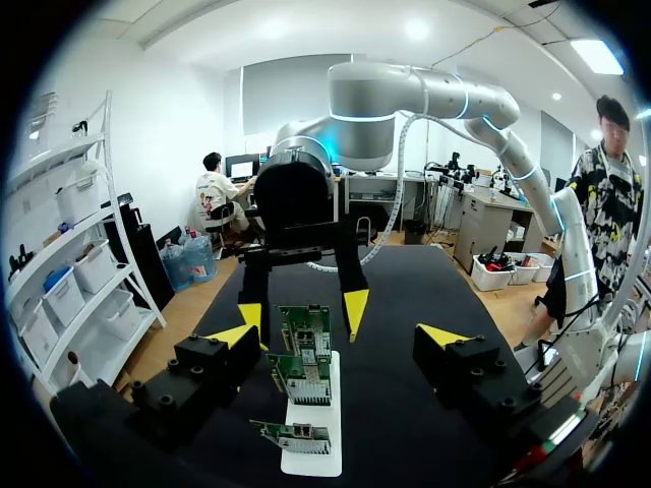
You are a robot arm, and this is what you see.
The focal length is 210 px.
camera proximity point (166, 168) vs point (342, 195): point (166, 168)
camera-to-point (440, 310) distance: 1.4ft
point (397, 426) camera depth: 0.7ft
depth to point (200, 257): 5.6ft
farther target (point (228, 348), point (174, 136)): point (174, 136)
